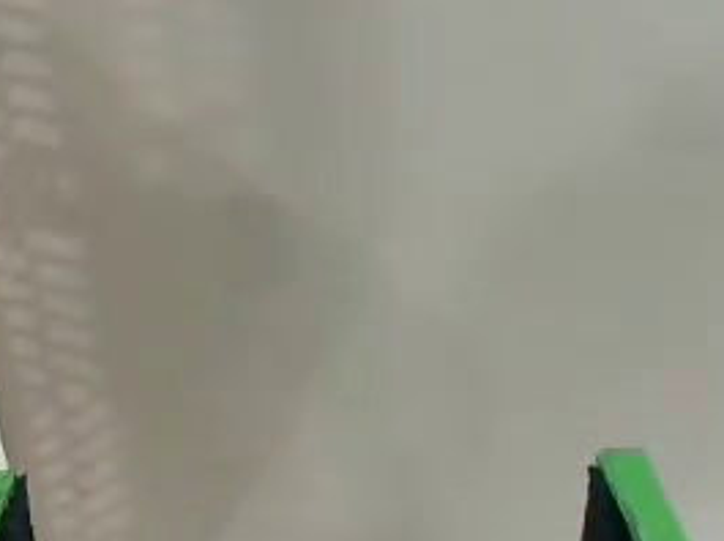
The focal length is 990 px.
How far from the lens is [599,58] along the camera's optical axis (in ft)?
0.989

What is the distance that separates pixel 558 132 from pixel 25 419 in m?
0.214

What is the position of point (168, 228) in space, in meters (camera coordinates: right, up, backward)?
(-0.064, 0.014, -0.322)

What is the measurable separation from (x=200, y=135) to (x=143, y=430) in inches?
4.37

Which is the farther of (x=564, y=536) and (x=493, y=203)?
(x=564, y=536)

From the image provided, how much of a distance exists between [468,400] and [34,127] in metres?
0.174

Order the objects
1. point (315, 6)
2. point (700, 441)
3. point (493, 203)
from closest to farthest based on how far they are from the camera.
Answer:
point (315, 6) → point (493, 203) → point (700, 441)

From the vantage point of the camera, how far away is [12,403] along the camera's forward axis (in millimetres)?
346

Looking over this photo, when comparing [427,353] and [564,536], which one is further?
[564,536]

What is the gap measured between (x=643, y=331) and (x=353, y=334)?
0.100 m

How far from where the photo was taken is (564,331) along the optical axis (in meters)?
0.333

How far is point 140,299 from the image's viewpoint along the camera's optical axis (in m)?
0.331

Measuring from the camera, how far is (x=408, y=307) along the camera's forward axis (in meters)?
0.330

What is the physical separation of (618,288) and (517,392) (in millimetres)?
50

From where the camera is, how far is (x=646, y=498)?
0.122 metres

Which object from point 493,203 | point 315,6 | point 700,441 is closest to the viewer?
point 315,6

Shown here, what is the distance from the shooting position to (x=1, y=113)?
0.309 metres

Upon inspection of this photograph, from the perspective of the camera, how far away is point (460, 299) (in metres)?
0.330

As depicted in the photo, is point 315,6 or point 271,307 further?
point 271,307

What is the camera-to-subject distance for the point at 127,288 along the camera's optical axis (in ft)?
1.082

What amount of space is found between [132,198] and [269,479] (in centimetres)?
11.4

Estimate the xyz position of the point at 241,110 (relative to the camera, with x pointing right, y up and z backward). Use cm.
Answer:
(-3.8, 5.0, -30.9)

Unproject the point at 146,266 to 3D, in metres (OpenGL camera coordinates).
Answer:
(-0.072, 0.001, -0.327)
